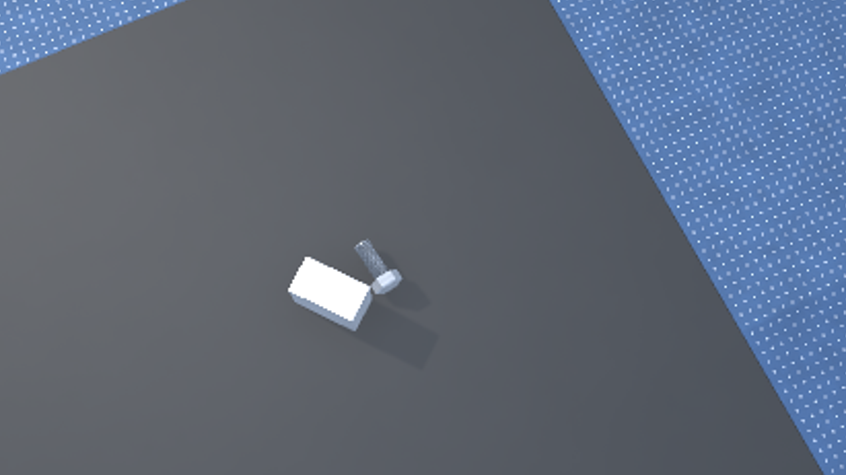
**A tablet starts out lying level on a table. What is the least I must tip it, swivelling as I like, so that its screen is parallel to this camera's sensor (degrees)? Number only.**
18

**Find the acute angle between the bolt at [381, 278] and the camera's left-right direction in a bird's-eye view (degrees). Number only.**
57

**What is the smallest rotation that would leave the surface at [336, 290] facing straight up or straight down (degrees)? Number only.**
0

